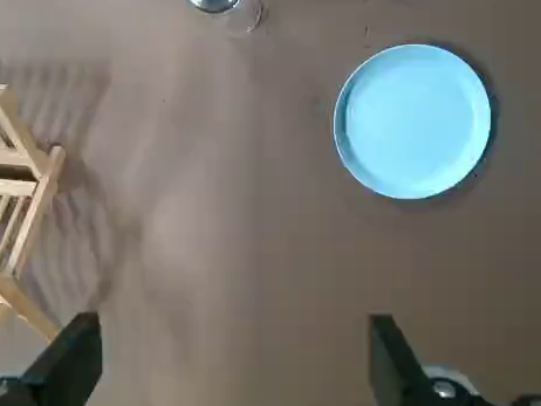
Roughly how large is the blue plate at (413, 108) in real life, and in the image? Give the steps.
Actual size ≈ 18.6 cm
Edges: (334, 121), (490, 121)
Apparent size = 490 − 334 = 156 px
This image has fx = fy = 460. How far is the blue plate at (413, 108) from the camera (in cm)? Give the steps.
Distance from the camera = focal length × actual size / apparent size = 460 × 18.6 / 156 = 54.8 cm
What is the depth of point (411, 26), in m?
0.541
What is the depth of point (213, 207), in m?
0.593
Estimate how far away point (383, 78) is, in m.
0.553
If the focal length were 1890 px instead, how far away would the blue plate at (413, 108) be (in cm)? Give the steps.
Distance from the camera = focal length × actual size / apparent size = 1890 × 18.6 / 156 = 225.3 cm
